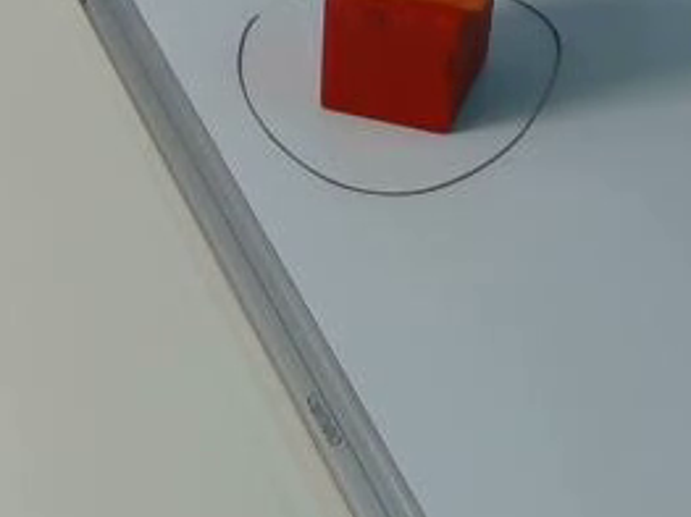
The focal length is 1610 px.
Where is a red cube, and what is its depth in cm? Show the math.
Position in the image: (403, 56)
Edges: (323, 46), (476, 72)
Size in pixels = √((476 − 323)² + (72 − 46)²) = 155 px
Actual size ≈ 5.6 cm
Depth = focal length × actual size ÷ size in pixels = 1610 × 5.6 ÷ 155 = 58.2 cm
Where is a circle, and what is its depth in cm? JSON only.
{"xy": [356, 153], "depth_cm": 59.1}
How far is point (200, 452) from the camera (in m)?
0.506
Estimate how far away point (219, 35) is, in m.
0.644
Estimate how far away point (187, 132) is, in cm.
60.5
